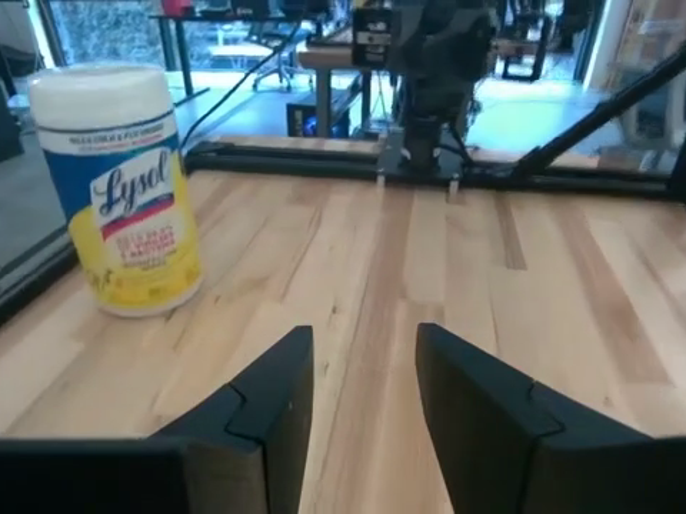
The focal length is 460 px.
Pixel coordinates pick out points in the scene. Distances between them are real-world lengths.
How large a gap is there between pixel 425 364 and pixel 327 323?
12.97 inches

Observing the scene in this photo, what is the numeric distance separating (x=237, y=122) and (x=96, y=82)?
344.9 centimetres

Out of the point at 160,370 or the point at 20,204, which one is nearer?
the point at 160,370

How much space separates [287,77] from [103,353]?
446.2cm

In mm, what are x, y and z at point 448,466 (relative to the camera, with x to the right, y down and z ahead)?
(20, 39, 87)

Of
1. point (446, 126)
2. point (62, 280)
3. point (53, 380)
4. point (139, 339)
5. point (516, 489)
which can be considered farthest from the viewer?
point (446, 126)

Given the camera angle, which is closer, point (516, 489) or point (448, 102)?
point (516, 489)

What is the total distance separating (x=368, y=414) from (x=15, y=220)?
2873 mm

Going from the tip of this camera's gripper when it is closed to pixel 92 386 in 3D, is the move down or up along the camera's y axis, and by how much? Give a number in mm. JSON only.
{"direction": "down", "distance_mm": 83}

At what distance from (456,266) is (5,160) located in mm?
3877

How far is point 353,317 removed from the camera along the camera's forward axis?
1.423 ft

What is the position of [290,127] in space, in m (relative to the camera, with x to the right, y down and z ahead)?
(-0.280, -0.689, 2.467)

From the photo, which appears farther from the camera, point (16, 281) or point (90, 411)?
point (16, 281)

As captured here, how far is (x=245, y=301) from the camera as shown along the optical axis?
1.484ft

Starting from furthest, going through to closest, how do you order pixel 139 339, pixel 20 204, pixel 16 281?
1. pixel 20 204
2. pixel 16 281
3. pixel 139 339

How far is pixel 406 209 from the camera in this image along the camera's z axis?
2.068 feet

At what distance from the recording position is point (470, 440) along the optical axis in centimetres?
7.7

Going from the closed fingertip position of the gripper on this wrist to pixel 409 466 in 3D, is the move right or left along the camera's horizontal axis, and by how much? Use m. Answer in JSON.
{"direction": "right", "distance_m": 0.037}

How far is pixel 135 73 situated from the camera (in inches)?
13.70

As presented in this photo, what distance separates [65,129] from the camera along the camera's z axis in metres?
0.33

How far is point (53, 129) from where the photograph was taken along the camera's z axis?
337 millimetres

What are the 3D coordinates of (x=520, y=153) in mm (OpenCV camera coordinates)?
(298, -174, 785)

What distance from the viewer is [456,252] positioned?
535 mm

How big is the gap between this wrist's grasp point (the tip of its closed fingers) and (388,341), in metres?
0.30

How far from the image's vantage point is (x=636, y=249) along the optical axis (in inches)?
21.38

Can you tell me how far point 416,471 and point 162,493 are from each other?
29.8cm

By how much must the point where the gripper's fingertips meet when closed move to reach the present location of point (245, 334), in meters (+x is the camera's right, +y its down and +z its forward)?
(-0.094, 0.050, 0.301)
